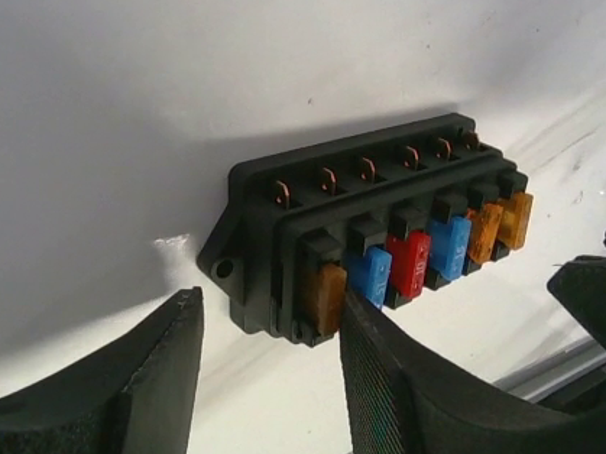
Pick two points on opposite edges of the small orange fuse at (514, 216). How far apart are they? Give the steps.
Real size ≈ 1.8 cm
Edges: (509, 247), (518, 193)
Apparent size = sqrt((518 - 509)^2 + (247 - 193)^2) = 55 px
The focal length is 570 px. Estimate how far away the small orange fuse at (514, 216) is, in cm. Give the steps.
Distance from the camera = focal length * real size / apparent size = 570 * 1.8 / 55 = 18.7 cm
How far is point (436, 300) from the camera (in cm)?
24.6
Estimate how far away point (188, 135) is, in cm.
14.1
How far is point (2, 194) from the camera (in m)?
0.120
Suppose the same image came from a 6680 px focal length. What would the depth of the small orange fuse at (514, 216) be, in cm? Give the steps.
Distance from the camera = focal length * real size / apparent size = 6680 * 1.8 / 55 = 218.6 cm
